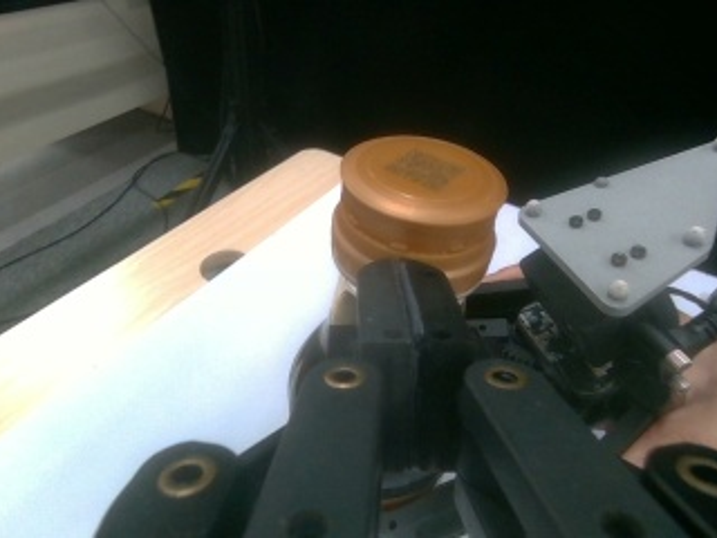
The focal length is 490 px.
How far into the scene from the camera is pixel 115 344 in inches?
15.35

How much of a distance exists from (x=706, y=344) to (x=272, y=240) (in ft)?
1.251

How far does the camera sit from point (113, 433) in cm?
31.2

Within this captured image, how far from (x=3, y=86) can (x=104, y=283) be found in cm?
116.4

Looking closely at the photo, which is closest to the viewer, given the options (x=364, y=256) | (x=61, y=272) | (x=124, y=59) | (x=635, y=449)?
(x=364, y=256)

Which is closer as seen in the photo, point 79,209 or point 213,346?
point 213,346

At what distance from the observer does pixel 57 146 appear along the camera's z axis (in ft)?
5.992

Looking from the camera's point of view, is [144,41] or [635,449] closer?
[635,449]

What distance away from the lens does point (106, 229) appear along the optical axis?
1.508m

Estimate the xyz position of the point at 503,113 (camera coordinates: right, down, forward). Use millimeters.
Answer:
(209, -226, 708)

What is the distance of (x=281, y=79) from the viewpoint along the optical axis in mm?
1171

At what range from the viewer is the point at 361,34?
0.840 m

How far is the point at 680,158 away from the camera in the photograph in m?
0.178

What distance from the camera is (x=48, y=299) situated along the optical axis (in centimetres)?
127.9

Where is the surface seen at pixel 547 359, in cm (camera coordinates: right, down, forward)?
(7.4, 3.6, 19.2)

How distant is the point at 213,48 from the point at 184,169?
0.615m

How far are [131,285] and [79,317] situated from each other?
51 mm

